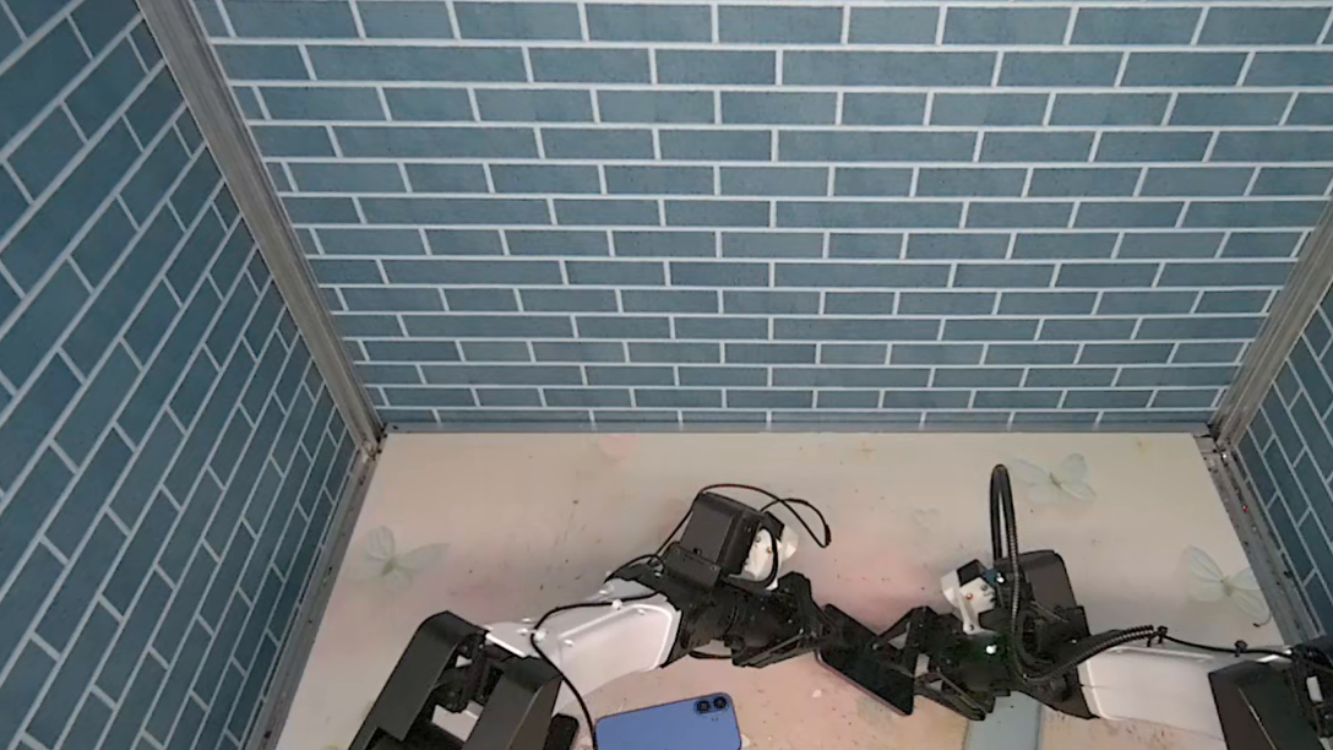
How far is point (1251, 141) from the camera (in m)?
0.96
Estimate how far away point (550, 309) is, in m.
1.12
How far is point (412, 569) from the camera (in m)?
1.09
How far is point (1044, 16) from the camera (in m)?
0.86
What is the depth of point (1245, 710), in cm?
52.0
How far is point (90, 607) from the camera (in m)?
0.75
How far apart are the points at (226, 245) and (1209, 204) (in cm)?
107.8
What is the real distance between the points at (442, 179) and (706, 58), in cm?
32.4
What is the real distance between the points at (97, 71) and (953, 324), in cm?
89.9
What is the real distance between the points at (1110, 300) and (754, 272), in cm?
44.3
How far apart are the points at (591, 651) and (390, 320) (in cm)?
72.7
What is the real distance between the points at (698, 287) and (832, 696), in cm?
51.1
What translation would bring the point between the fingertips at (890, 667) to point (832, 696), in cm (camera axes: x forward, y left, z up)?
2.0, 6.0, -3.5
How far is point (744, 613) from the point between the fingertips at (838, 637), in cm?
14.5
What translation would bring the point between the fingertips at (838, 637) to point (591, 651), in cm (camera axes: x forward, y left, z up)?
-32.6, 19.1, 3.8
